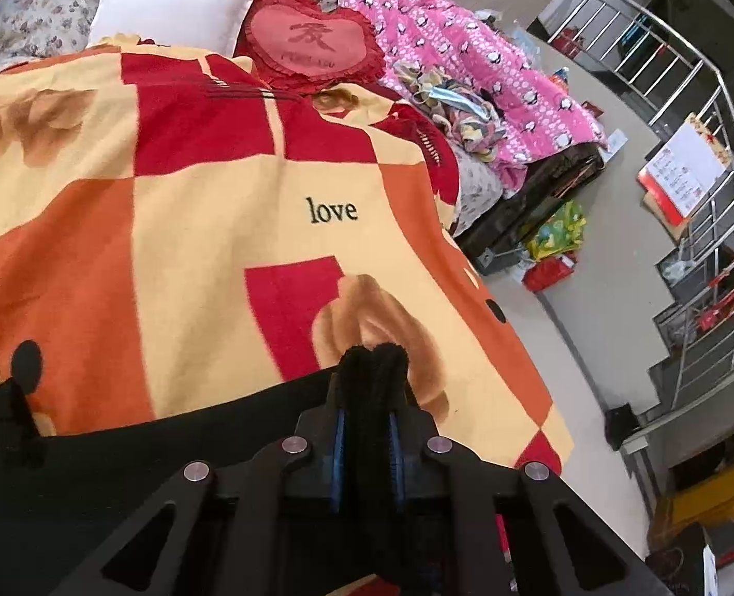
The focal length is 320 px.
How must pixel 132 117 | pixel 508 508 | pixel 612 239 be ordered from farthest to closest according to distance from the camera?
pixel 612 239
pixel 132 117
pixel 508 508

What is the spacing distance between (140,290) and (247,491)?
0.16 meters

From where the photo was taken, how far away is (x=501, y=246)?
1.30 meters

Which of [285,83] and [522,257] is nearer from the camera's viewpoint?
[285,83]

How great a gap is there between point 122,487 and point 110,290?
11.8cm

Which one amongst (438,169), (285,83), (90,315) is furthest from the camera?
(285,83)

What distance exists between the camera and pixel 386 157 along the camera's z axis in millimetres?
357

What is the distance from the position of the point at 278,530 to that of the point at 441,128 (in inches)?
33.35

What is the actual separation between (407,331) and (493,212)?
93.5cm

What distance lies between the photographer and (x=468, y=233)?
1.08 metres

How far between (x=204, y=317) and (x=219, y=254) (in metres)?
0.05

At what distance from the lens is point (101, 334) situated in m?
0.14

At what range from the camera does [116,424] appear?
0.12 meters

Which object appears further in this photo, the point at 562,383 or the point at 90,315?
the point at 562,383

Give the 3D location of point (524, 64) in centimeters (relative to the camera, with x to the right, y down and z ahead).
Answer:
(49.4, -74.1, 71.0)

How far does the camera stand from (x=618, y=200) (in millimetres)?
1265

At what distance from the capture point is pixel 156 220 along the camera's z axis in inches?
7.20

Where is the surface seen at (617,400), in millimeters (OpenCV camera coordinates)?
(1523, 605, 1414)

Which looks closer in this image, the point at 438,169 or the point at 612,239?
the point at 438,169

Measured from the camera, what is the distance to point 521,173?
2.749 ft

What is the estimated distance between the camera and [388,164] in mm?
356

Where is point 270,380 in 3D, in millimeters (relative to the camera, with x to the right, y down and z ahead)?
(-59, 50, 183)

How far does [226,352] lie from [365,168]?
24.7 cm
